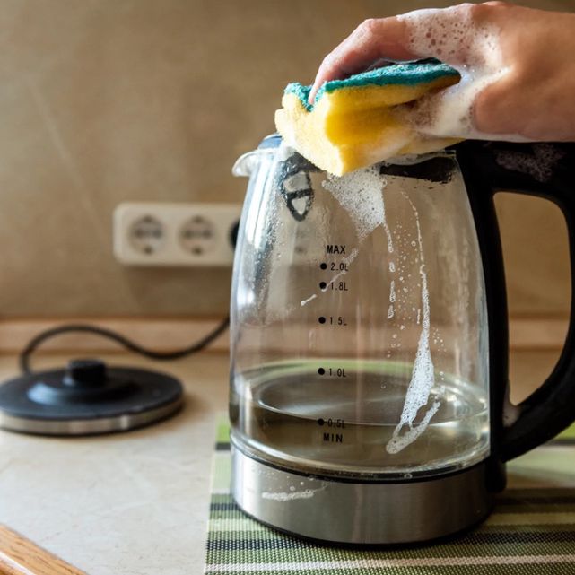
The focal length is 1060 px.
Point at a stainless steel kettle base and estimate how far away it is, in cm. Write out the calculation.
Position in the image: (359, 504)
Opposite edges: (233, 495), (488, 511)
Size in the image = √((488 − 233)² + (511 − 495)²) = 256 px
True size ≈ 15.7 cm
Depth = focal length × true size / size in the image = 1060 × 15.7 / 256 = 65.0 cm
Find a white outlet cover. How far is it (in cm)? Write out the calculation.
Position in the image: (174, 233)
Opposite edges: (114, 234), (230, 232)
Size in the image = √((230 − 114)² + (234 − 232)²) = 116 px
True size ≈ 13.2 cm
Depth = focal length × true size / size in the image = 1060 × 13.2 / 116 = 120.6 cm
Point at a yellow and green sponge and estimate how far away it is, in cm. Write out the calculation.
Position in the image: (361, 116)
Opposite edges: (284, 139), (458, 80)
Size in the image = √((458 − 284)² + (139 − 80)²) = 184 px
True size ≈ 10.4 cm
Depth = focal length × true size / size in the image = 1060 × 10.4 / 184 = 59.9 cm
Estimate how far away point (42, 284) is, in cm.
121.5
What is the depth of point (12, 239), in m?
1.203
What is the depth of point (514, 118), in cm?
58.3
